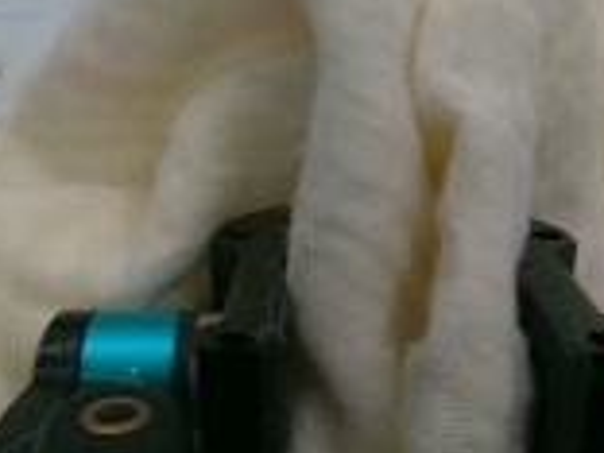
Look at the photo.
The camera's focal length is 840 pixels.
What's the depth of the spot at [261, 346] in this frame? 7.2 cm
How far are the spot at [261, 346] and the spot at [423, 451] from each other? 1.8 cm
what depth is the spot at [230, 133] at 9.9 cm
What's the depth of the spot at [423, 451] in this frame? 7.6 cm
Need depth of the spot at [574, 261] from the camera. 8.9 cm
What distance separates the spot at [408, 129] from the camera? 8.5 cm
